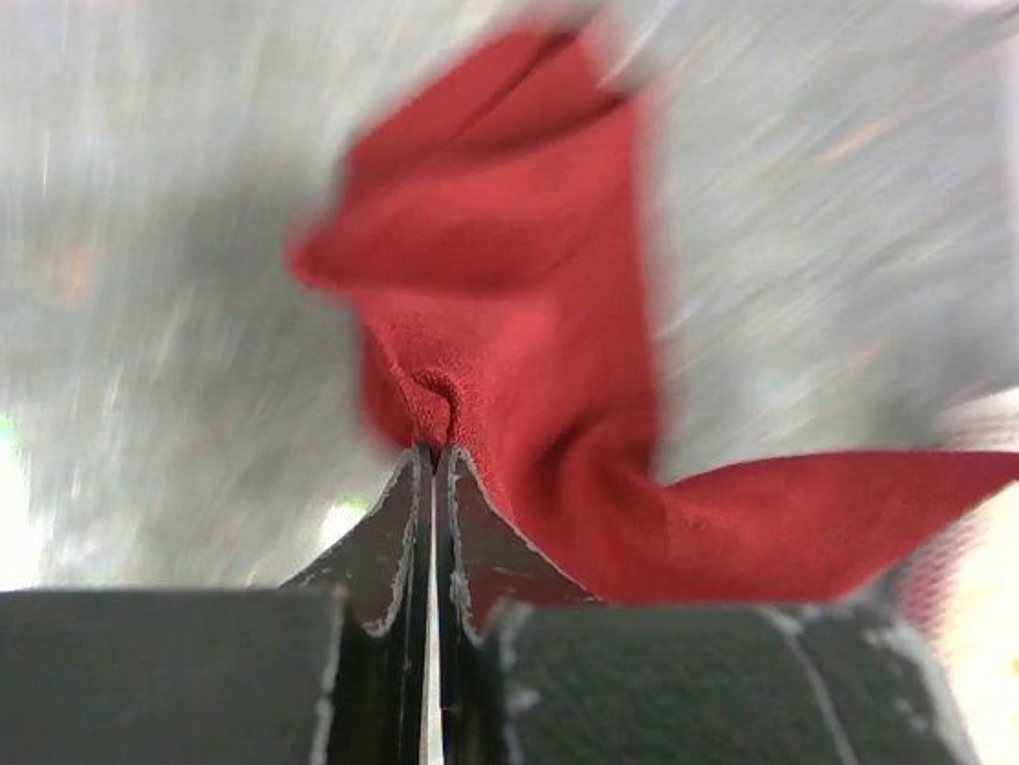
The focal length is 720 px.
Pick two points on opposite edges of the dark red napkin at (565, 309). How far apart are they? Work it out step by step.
True span ~ 33.9 cm
Endpoints: (382, 123), (845, 592)
Span in the image = sqrt((845 - 382)**2 + (592 - 123)**2) = 659 px
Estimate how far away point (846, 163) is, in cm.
59.1
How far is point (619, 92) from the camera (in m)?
0.487
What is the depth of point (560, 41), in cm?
46.7
